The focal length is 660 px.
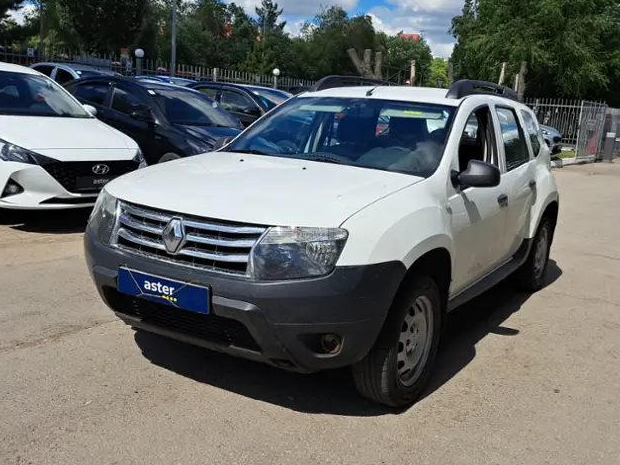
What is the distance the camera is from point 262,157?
4.38 m

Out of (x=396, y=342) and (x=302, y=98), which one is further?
(x=302, y=98)

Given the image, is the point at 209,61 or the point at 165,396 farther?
the point at 209,61

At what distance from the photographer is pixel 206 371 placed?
13.1 ft

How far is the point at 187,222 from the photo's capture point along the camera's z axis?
10.7 ft

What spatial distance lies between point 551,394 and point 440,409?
81 cm

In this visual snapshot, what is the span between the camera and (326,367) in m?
3.25

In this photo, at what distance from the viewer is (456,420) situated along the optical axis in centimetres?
360

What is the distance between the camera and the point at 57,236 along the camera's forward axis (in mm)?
7047

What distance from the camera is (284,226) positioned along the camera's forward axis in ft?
10.1

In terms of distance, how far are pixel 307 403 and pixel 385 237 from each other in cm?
111

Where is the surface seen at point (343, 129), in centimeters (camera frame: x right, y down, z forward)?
(23, -71, 456)

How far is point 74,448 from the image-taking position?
3.05 metres

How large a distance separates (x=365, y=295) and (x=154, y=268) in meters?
1.06

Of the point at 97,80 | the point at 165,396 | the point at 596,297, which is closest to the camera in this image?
the point at 165,396

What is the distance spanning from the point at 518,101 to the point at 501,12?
127ft

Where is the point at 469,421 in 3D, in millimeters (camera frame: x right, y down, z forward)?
(870, 1031, 3596)

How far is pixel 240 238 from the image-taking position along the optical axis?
3.16m

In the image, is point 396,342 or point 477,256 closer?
point 396,342

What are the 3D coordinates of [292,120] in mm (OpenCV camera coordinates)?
(-129, -828, 4886)

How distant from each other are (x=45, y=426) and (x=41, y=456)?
0.91 ft

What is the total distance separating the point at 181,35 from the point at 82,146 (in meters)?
65.4

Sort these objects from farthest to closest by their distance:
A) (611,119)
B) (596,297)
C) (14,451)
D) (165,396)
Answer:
(611,119) → (596,297) → (165,396) → (14,451)
